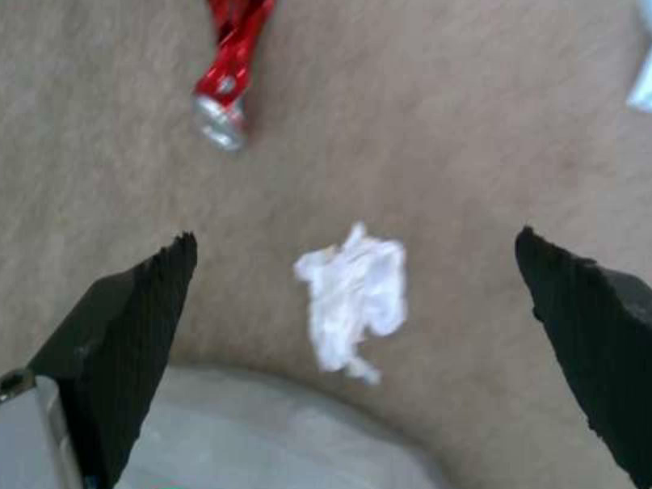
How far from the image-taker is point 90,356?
0.244 feet

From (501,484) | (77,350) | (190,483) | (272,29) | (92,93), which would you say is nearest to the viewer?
(77,350)

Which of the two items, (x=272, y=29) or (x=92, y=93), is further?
(x=92, y=93)

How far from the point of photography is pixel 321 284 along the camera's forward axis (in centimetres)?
33.2

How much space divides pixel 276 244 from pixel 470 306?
0.567ft

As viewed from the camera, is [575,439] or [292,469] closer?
[292,469]

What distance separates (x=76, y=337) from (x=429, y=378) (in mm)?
293

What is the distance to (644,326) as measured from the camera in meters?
0.078

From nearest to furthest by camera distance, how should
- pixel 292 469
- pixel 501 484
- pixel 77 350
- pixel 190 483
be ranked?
pixel 77 350 < pixel 190 483 < pixel 292 469 < pixel 501 484

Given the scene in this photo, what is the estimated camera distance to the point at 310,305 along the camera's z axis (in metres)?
0.356

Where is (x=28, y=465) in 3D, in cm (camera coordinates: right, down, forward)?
(-4.7, 2.6, 6.1)

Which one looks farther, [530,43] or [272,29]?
[272,29]

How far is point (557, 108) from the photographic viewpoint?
0.962 ft

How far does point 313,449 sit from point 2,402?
0.194 m

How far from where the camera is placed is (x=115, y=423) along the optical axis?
8.1 cm

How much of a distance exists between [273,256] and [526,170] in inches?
8.58

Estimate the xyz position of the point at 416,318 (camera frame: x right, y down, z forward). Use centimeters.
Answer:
(7.6, 4.7, 33.0)

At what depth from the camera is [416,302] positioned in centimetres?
32.9

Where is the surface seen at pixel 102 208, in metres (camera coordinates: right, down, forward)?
(-0.239, -0.028, 0.418)

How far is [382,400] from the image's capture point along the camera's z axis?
340 mm

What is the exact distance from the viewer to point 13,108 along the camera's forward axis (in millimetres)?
449

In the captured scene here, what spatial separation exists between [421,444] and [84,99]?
428 millimetres
